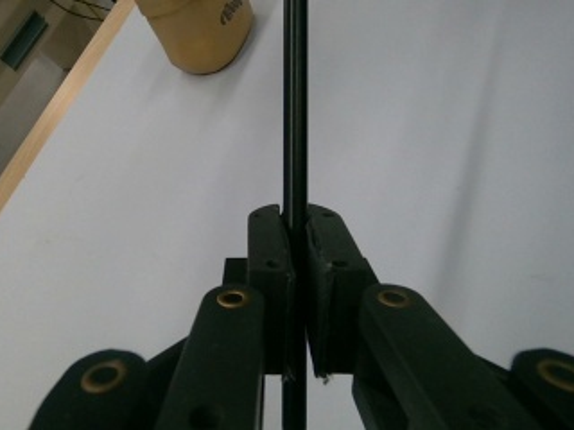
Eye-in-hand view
Compute the depth of the tan wooden cup near column 198, row 31 in camera coordinates. Use a full sentence.
Answer: The depth of the tan wooden cup near column 198, row 31 is 29.2 cm.
Please tell me the depth of the surface at column 36, row 395 as seen from the camera. Use a full sentence.
Answer: The distance between the lens and the surface at column 36, row 395 is 24.6 cm.
Which of the surface at column 544, row 144 and the surface at column 447, row 377 is at the front, depth-wise? Use a full sentence.
Answer: Comparing the surface at column 544, row 144 with the surface at column 447, row 377, the nearer to the camera is the surface at column 447, row 377.
Along the viewing direction, how far away is the surface at column 497, row 187? Use a full sentence.
Answer: The distance between the lens and the surface at column 497, row 187 is 19.6 cm.
How far do you reckon the surface at column 469, row 154 is from the tan wooden cup near column 198, row 31? Use a full sentence.
Answer: Taking depth into account, the surface at column 469, row 154 and the tan wooden cup near column 198, row 31 are 21.2 cm apart.
How far are the surface at column 497, row 187 and the surface at column 544, row 144 from each other? Use a full sentence.
Answer: The direct distance between the surface at column 497, row 187 and the surface at column 544, row 144 works out to 3.0 cm.
Tell me if the surface at column 469, row 154 is beyond 13 cm from the camera. Reply YES or NO.
Answer: YES
